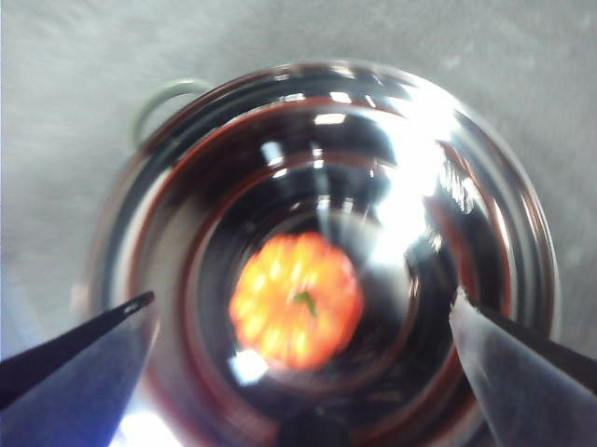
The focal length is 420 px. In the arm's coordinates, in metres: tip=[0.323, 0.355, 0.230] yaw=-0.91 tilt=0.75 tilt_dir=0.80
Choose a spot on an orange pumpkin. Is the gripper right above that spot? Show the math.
Orange pumpkin: at (295, 309)
Where the gripper would land: (326, 338)
Offset right in the picture ≈ -0.018 m
Offset up in the picture ≈ 0.015 m
Picture right, in the arm's axes = (cos(yaw), sin(yaw)) = (cos(-0.91), sin(-0.91)) = (0.614, -0.790)
Picture up, in the arm's axes = (-sin(yaw), cos(yaw)) = (0.790, 0.614)
Move = offset right * picture right + offset up * picture up = -0.018 * (0.614, -0.790) + 0.015 * (0.790, 0.614) = (0.001, 0.023) m
Target = tip + move = (0.323, 0.355) + (0.001, 0.023) = (0.324, 0.378) m
Distance to move = sqrt(0.001^2 + 0.023^2) = 0.023 m
Lined up (within 0.02 m)? 0.023 >= 0.02, so no
